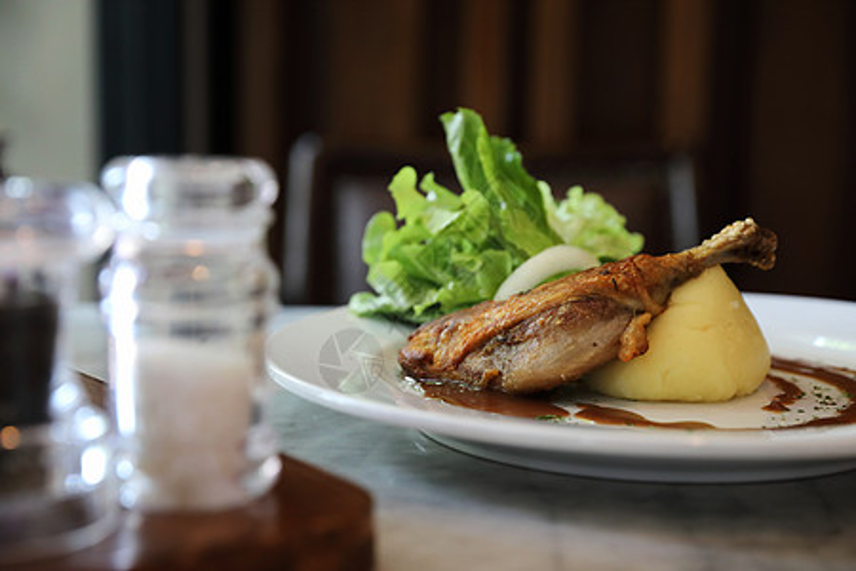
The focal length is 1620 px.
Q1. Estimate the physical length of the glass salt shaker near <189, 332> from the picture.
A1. 105mm.

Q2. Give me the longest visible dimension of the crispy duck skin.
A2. 158mm.

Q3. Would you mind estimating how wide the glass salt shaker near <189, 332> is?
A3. 47mm.

